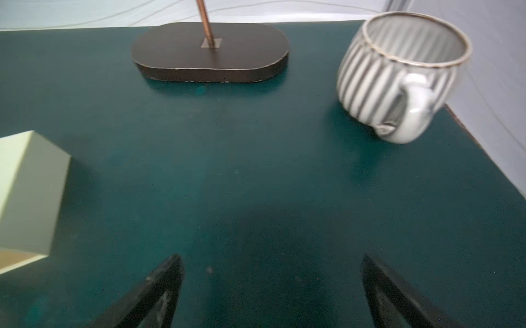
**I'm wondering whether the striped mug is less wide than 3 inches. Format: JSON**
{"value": false}

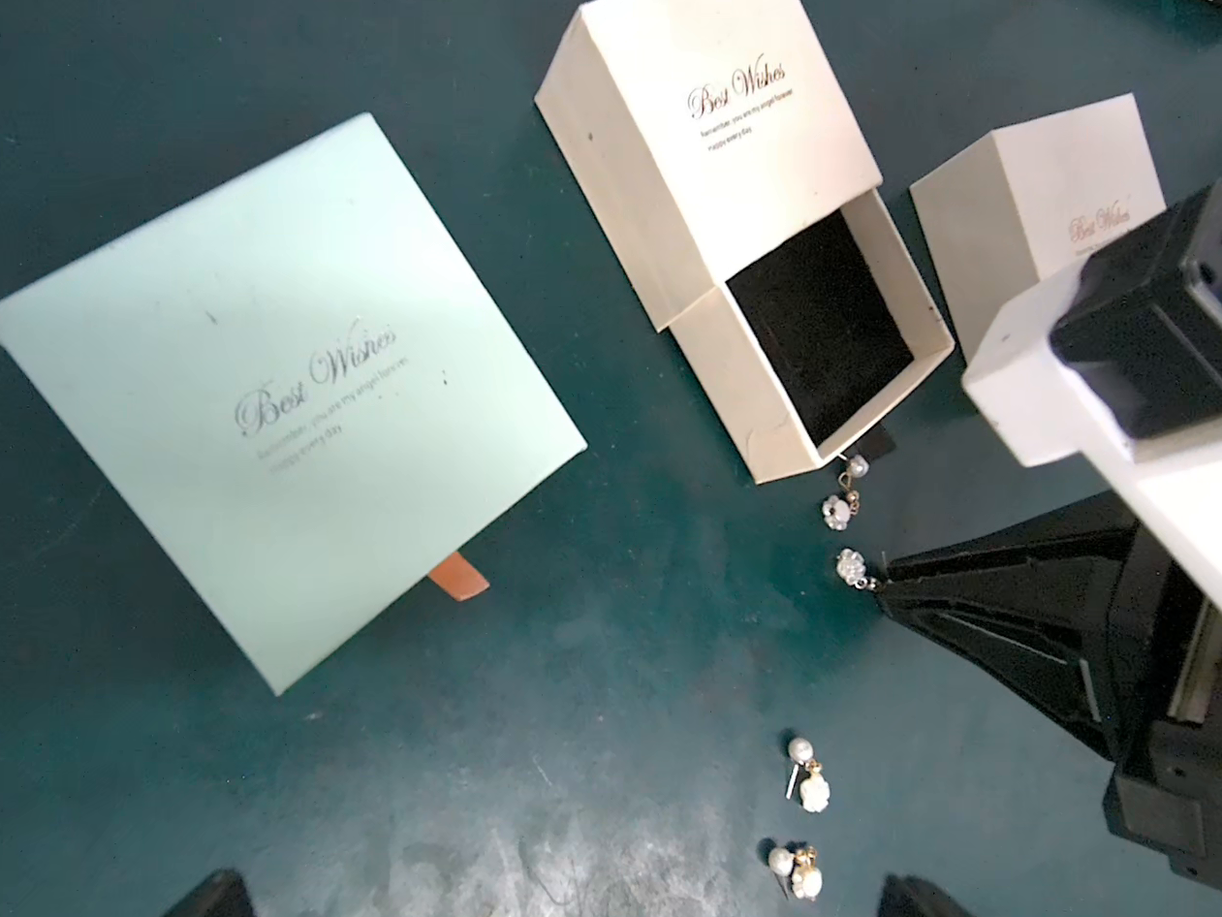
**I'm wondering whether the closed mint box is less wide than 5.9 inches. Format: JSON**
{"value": true}

